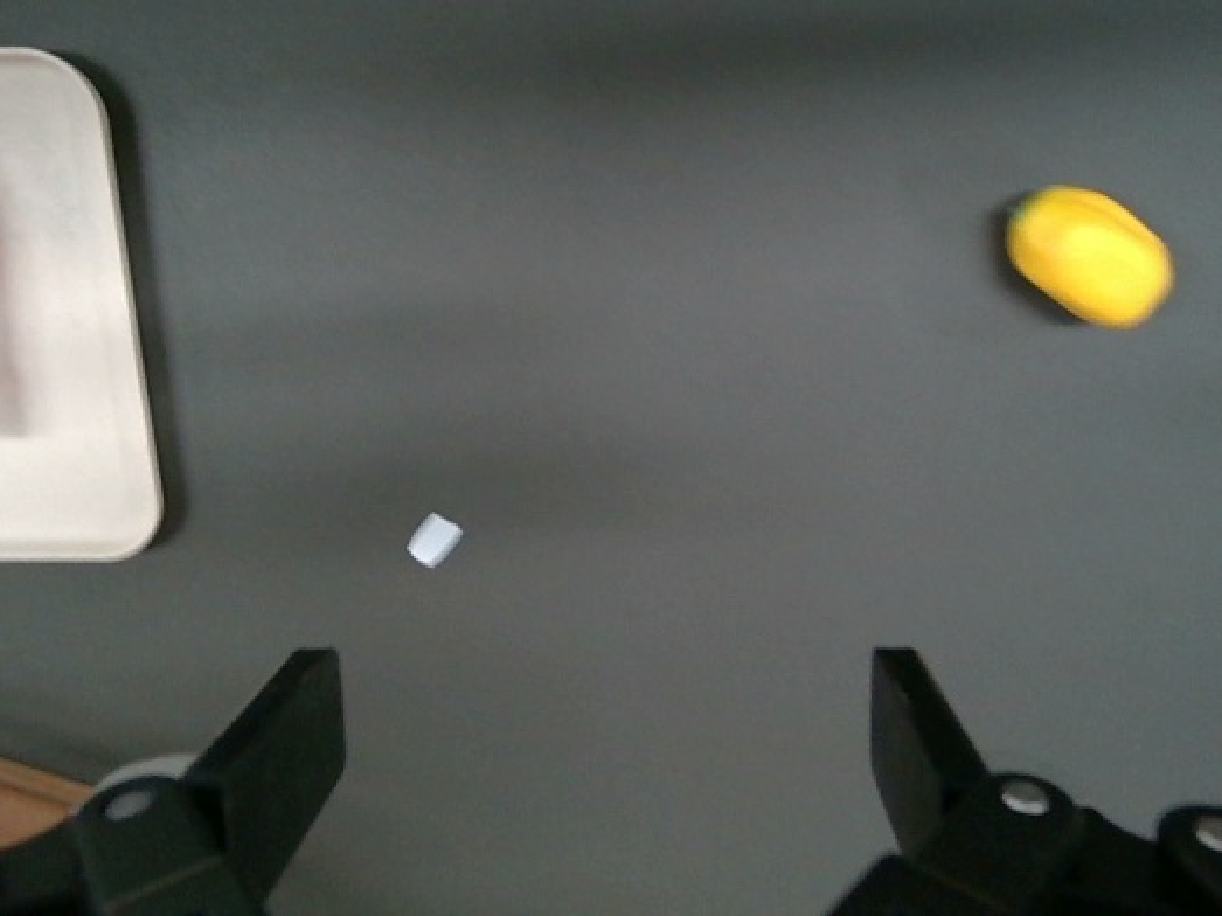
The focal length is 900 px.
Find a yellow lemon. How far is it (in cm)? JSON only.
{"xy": [1075, 244], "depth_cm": 41.9}
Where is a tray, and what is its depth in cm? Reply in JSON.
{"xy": [52, 482], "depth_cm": 48.5}
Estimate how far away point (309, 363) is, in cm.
47.3
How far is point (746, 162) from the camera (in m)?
0.451
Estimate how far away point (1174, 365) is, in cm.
47.7
